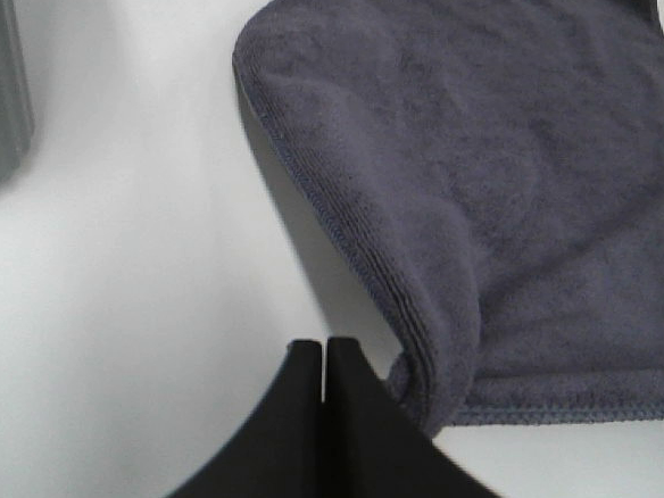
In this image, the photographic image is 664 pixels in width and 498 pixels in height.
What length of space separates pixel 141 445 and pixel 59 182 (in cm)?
11.2

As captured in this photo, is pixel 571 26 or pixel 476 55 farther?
pixel 571 26

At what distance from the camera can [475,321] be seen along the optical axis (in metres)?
0.245

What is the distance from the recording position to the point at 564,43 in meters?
0.383

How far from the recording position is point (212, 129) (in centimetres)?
26.6

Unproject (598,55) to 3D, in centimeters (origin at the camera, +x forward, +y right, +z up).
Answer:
(38.8, 18.2, 13.3)

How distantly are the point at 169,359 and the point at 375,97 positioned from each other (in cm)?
18.0

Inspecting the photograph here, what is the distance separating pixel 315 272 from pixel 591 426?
13.4 cm

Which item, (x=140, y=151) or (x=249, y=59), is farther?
(x=249, y=59)

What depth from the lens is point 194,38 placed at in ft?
0.958

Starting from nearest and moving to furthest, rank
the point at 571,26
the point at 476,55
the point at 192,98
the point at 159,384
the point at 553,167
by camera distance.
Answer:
the point at 159,384
the point at 192,98
the point at 553,167
the point at 476,55
the point at 571,26

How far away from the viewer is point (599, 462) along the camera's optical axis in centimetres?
23.9

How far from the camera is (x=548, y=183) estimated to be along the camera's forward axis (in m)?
0.309

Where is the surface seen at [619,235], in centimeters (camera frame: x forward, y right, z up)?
(30.3, 15.2, 0.7)

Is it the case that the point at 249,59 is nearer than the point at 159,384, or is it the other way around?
the point at 159,384

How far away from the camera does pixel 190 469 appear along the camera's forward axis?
0.634 ft

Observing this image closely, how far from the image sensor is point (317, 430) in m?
0.094

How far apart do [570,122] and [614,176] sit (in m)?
0.042

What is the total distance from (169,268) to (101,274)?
0.025 meters

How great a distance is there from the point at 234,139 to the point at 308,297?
87 millimetres

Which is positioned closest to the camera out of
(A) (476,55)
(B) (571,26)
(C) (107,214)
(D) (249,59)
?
(C) (107,214)

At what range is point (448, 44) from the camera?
348 mm

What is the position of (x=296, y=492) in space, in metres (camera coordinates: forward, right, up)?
(0.067, -0.004, -0.028)
